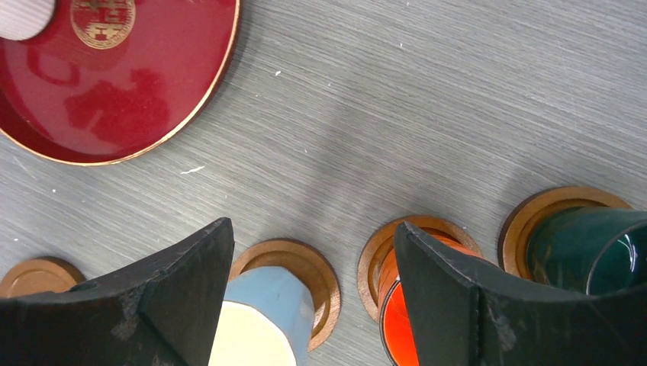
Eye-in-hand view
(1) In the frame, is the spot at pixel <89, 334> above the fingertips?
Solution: No.
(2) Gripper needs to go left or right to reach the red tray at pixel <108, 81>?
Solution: Left.
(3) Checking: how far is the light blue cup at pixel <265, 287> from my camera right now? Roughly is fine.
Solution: About 23 cm.
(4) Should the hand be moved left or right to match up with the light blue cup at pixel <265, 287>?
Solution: Left.
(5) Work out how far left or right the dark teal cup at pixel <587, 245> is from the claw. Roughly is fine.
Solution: Right 17 cm.
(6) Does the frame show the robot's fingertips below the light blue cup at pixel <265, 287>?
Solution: No.
